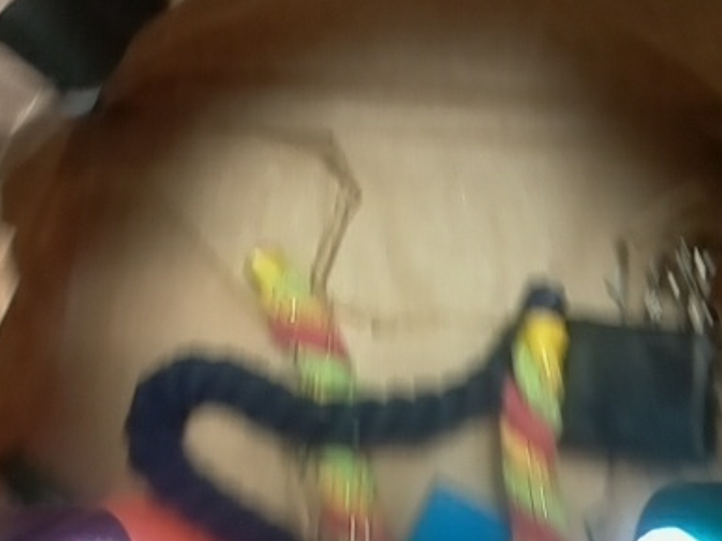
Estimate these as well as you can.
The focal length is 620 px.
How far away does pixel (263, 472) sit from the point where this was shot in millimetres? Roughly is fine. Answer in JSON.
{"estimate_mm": 196}
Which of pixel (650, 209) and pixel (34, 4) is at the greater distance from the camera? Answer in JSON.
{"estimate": "pixel (650, 209)"}
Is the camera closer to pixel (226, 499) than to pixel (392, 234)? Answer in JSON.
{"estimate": true}
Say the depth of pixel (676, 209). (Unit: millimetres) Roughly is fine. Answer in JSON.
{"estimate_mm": 219}
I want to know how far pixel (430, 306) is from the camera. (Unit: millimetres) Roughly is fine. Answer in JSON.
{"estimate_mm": 216}
